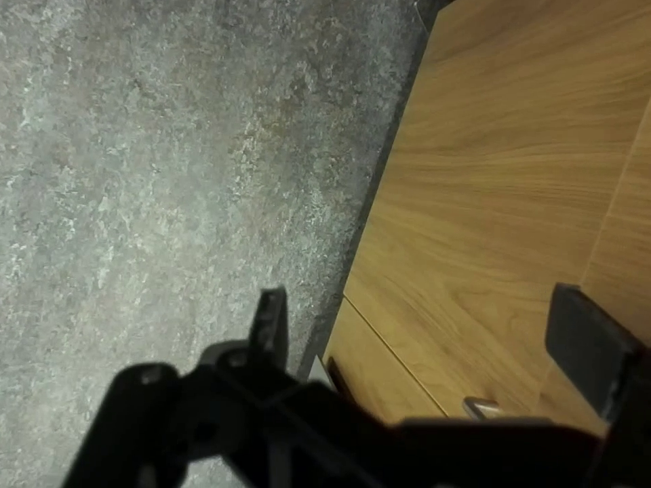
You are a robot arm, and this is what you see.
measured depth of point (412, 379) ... 49.4 centimetres
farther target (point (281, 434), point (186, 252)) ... Point (186, 252)
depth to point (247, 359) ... 11.6 centimetres
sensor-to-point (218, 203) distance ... 83.3 centimetres
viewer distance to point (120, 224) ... 80.8 centimetres
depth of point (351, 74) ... 84.4 centimetres
